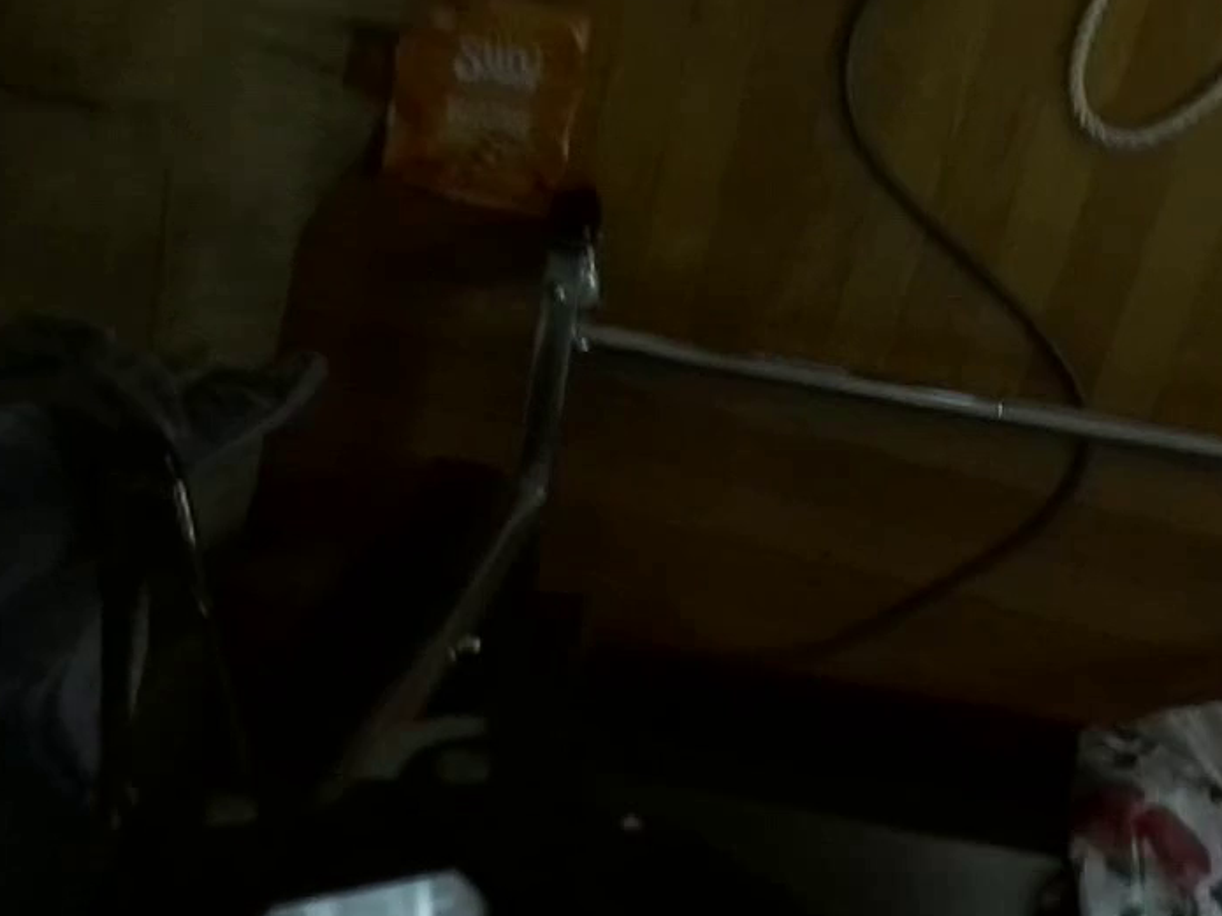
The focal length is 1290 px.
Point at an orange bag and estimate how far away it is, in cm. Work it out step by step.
Location: (489, 67)
Endpoints: (394, 82), (575, 112)
Size in pixels = sqrt((575 - 394)^2 + (112 - 82)^2) = 183 px
True size: about 12.7 cm
Distance = focal length * true size / size in pixels = 1290 * 12.7 / 183 = 89.5 cm
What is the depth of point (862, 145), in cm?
91.8
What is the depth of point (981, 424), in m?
0.98
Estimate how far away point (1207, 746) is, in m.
0.68
